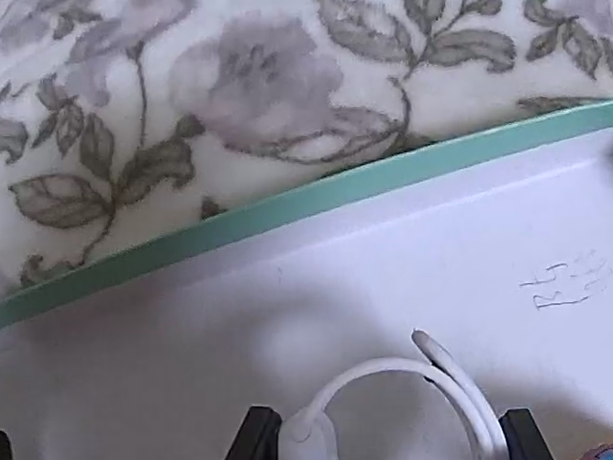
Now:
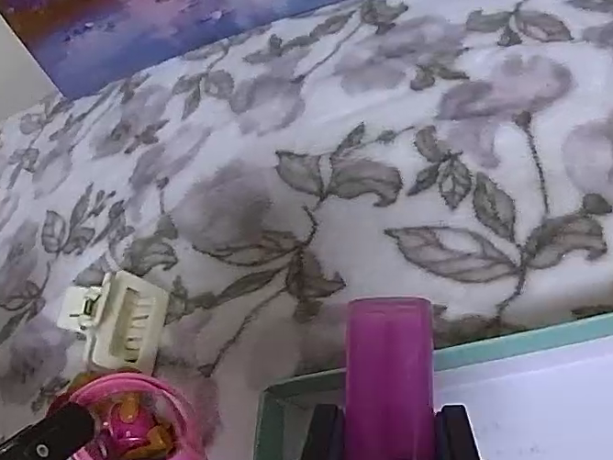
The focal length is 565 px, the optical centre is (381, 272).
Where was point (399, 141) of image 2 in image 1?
[25, 94]
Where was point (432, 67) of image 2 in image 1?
[72, 13]
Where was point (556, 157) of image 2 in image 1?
[162, 83]
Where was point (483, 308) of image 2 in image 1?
[72, 253]
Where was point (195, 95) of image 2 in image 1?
out of view
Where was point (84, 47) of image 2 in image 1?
out of view
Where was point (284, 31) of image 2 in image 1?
out of view
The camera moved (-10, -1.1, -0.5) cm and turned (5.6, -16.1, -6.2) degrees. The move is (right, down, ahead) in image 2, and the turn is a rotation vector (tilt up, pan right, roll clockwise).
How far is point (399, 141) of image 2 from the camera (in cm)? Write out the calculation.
Same point in image 1: (25, 94)
Lens distortion: too large to triangulate
Depth ≈ 27.1 cm
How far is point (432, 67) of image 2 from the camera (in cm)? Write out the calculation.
Same point in image 1: (72, 13)
Lens distortion: too large to triangulate
Depth ≈ 29.2 cm
